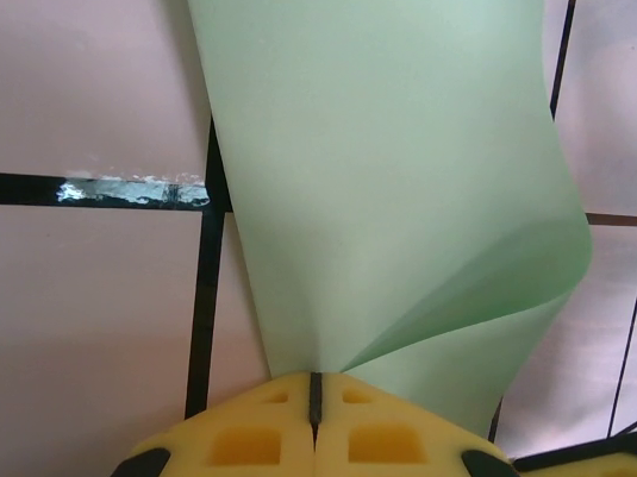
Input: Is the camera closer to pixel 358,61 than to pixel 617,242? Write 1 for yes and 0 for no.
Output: 1
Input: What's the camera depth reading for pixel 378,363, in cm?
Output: Close to 10.2 cm.
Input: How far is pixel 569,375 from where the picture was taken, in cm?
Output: Close to 17.5 cm.
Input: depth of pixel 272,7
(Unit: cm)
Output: About 7.4 cm from the camera.
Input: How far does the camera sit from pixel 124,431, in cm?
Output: It's about 7.5 cm away.
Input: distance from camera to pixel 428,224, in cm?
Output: Around 10.4 cm.
